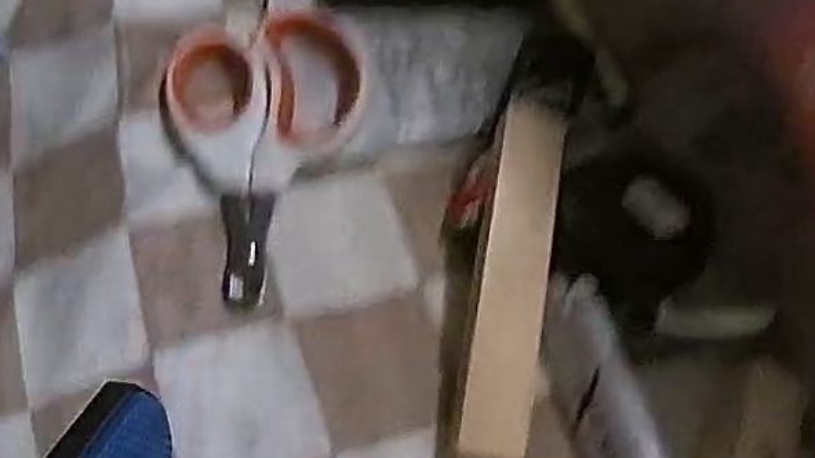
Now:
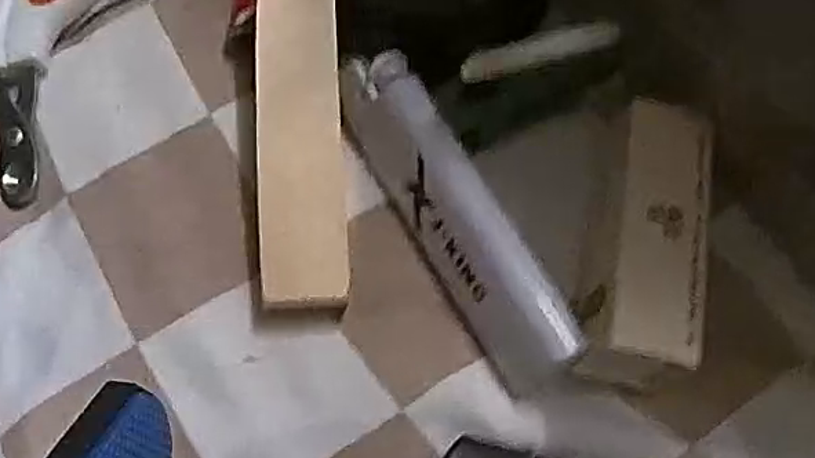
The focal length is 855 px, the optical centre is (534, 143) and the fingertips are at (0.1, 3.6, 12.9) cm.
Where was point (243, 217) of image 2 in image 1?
[439, 375]
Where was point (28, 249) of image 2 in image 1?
[246, 350]
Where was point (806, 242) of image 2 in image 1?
out of view
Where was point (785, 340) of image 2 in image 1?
out of view
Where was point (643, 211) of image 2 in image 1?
[751, 447]
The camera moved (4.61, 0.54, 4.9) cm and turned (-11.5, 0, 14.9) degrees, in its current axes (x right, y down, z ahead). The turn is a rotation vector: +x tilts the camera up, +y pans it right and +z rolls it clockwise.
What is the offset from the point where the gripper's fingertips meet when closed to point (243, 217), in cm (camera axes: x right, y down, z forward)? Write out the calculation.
Same point in image 1: (439, 375)
Lens distortion: small
With the camera's turn undone = (439, 375) rotated by (11.5, 0, -14.9) degrees = (481, 216)
Parallax in x = 481 - 243 = 238 px
Pixels from centre = 481 - 534 = -53 px
Depth = (focal length · move right - pixels from centre · move ahead) / parallax = (855 · 4.61 - (-53) · 4.9) / 238 = (3941.55 - (-259.7)) / 238 = 4201.25 / 238 = 17.7 cm
Right of the camera ≈ -6.3 cm
Down from the camera ≈ 1.6 cm
Offset = (right, down, depth) - fingertips = (-6.3, 1.6, 17.7) - (0.1, 3.6, 12.9) = (-6.4, -2.0, 4.8) cm
Between the fingers? no
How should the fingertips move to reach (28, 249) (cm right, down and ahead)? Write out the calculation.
Same point in image 1: (246, 350)
Lens distortion: too large to triangulate
Depth ≈ 15.7 cm
Right of the camera ≈ -10.7 cm
Down from the camera ≈ 2.2 cm
Offset = (right, down, depth) - fingertips = (-10.7, 2.2, 15.7) - (0.1, 3.6, 12.9) = (-10.8, -1.4, 2.8) cm
Between the fingers? no
